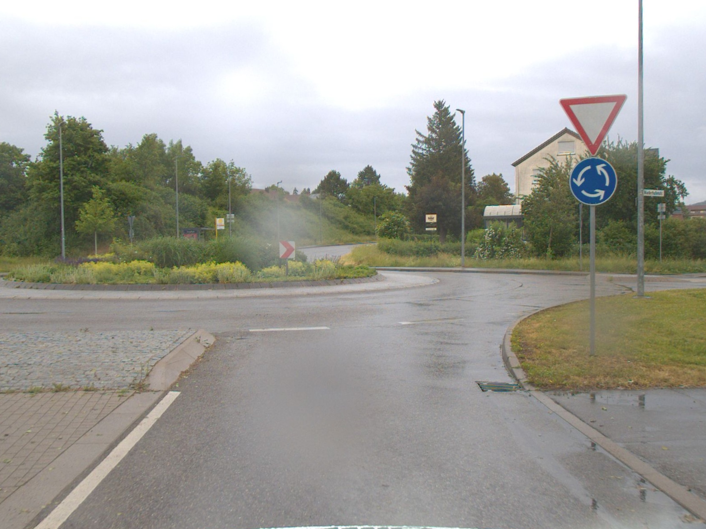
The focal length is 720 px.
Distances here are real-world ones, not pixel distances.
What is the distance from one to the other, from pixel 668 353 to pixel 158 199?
6121cm

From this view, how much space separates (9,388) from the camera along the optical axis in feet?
25.3

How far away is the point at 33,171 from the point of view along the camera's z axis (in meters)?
56.3

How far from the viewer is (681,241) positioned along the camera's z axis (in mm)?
40855

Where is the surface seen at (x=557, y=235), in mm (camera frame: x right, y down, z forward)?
(11779, -1605, 41980)

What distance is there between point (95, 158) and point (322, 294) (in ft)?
141

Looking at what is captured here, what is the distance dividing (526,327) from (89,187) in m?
49.3

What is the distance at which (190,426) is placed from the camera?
6365 mm

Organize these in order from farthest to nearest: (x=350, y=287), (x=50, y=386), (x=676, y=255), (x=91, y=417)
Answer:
(x=676, y=255) > (x=350, y=287) > (x=50, y=386) > (x=91, y=417)

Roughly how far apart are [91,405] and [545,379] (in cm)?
497

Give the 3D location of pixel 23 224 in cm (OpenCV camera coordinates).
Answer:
(-2756, -317, 6002)

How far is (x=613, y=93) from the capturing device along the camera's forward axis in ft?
30.8

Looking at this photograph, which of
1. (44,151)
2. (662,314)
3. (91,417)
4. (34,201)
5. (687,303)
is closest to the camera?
(91,417)

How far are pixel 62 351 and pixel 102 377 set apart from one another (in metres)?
1.71

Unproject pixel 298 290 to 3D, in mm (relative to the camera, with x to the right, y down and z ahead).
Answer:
(-1500, 692, 19858)

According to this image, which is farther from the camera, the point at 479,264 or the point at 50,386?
the point at 479,264

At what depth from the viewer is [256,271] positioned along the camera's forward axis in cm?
2307

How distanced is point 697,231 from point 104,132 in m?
43.4

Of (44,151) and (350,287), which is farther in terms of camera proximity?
(44,151)

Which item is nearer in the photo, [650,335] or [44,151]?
[650,335]

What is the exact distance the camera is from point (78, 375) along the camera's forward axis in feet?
26.2

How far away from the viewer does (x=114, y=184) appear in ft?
227

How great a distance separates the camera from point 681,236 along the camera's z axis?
134ft
